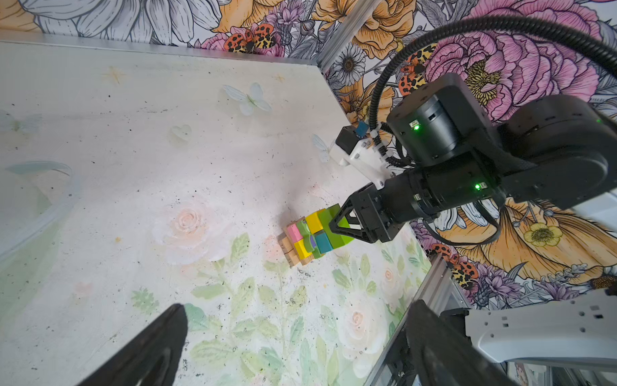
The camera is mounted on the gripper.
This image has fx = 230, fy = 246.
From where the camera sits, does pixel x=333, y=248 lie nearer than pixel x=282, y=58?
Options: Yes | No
Yes
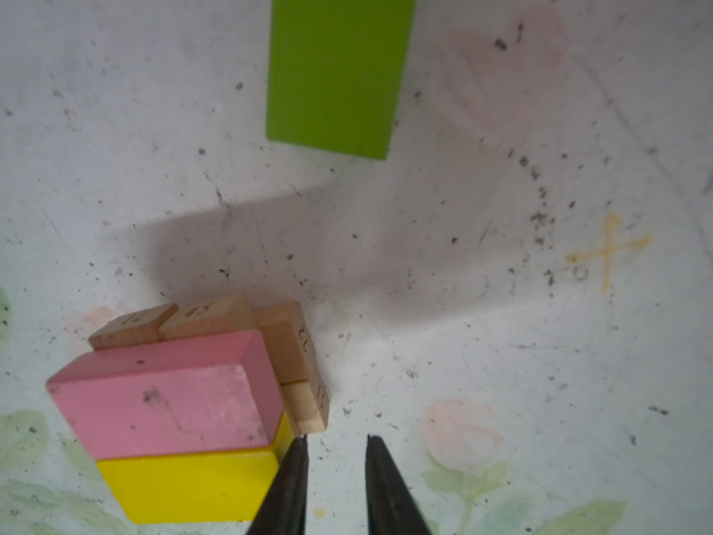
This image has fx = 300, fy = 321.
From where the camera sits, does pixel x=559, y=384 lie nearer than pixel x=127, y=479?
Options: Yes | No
No
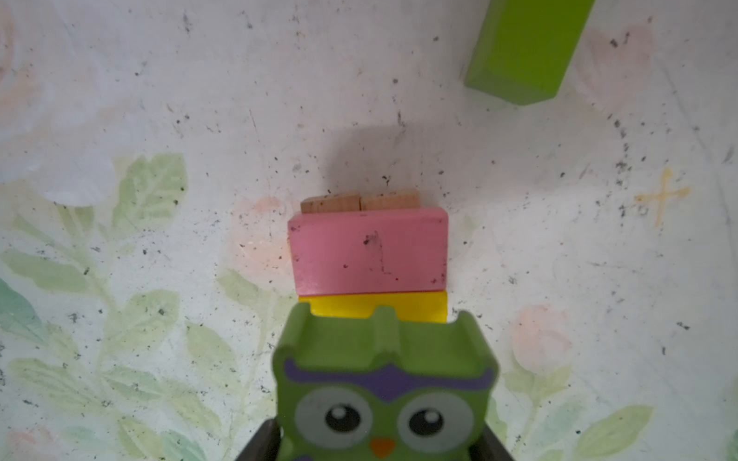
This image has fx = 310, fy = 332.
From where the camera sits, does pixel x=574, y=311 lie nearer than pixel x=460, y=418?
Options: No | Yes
No
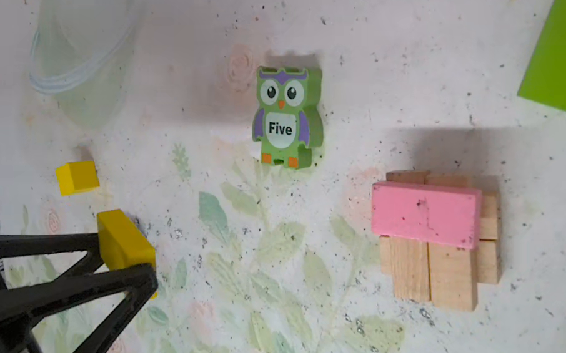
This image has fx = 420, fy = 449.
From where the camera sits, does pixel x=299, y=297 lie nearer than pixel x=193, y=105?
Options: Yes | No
Yes
